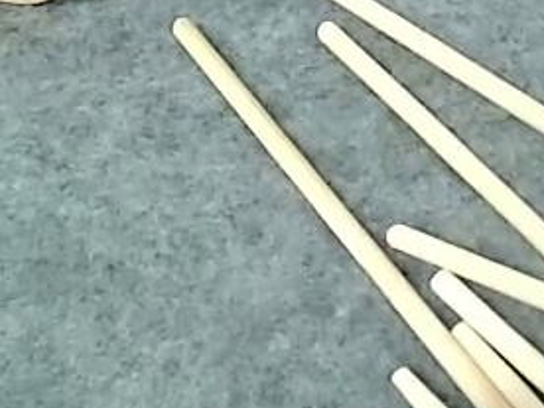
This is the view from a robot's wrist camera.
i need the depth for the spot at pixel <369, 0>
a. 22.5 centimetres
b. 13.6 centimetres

a. 22.5 centimetres

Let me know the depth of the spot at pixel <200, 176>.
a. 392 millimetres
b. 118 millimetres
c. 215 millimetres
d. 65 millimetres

c. 215 millimetres

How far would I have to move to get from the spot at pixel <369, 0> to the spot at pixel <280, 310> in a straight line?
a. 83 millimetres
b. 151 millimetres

a. 83 millimetres

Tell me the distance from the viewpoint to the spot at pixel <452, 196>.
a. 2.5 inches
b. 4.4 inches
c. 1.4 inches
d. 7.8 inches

d. 7.8 inches

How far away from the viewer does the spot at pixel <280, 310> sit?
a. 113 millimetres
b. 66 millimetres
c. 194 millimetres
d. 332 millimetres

c. 194 millimetres

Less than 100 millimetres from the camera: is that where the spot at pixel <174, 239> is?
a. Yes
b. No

b. No

